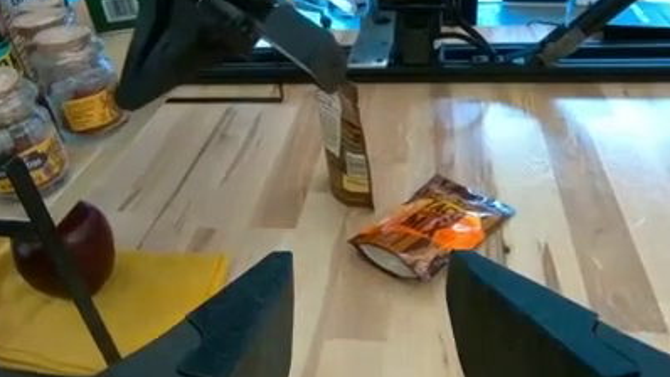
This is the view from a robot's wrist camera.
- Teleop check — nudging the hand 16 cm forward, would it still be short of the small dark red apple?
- yes
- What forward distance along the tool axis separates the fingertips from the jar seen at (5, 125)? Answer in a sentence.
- Along where the gripper points, the separation between its tips and the jar seen at (5, 125) is 15.1 cm.
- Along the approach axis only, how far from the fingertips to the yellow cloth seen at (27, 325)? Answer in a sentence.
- The approach-axis offset between the TCP and the yellow cloth is 23.8 cm.
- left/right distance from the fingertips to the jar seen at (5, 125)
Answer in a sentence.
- The sideways correction needed to align the end effector with the jar seen at (5, 125) is 15.4 cm left.
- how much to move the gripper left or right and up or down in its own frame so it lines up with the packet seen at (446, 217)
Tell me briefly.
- You'd move 9.9 cm right and 11.7 cm down.
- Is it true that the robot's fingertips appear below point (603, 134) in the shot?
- Yes.
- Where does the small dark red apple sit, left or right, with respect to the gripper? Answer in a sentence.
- To grasp the small dark red apple, the jaws have to slide left.
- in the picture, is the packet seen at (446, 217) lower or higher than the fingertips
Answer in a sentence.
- The packet seen at (446, 217) is higher in the picture.
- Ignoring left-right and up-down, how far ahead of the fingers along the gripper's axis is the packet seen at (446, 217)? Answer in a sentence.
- The axial distance from the jaws to the packet seen at (446, 217) is 31.1 cm.
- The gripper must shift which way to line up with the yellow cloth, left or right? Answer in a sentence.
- With respect to the fingers, the yellow cloth is located on the left.
